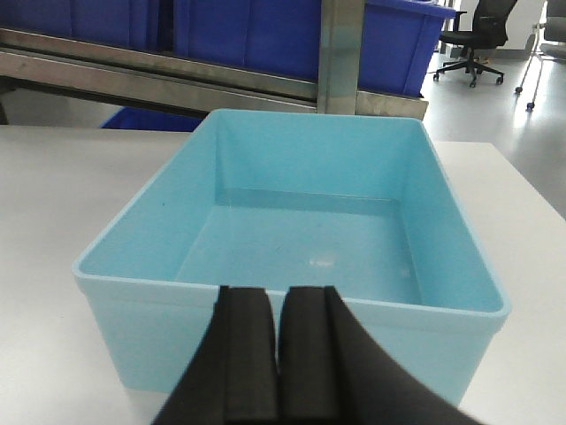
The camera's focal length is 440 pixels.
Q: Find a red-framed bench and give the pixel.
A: not visible
Q: Give the pixel coordinates of a blue tub.
A: (301, 239)
